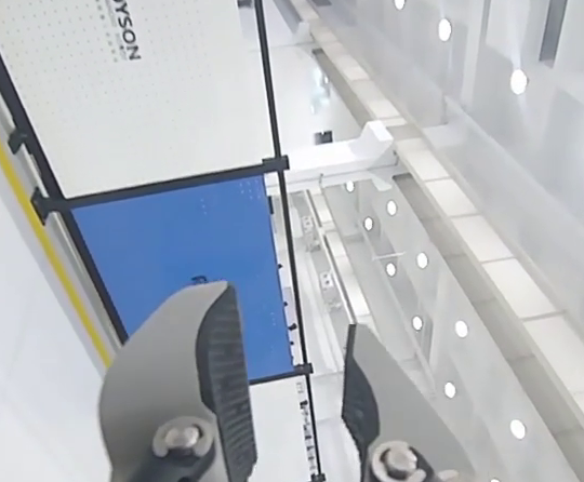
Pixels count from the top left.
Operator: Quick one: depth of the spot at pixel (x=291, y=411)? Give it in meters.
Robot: 3.468 m.
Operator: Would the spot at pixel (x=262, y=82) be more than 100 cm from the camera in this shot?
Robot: Yes.
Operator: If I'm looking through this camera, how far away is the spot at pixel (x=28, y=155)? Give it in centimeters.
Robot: Roughly 231.5 cm from the viewpoint.
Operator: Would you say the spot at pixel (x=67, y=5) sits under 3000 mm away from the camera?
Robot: Yes.
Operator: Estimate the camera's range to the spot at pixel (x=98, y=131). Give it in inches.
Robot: It's 90.1 in away.
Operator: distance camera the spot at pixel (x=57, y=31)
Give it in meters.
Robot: Roughly 2.056 m from the viewpoint.
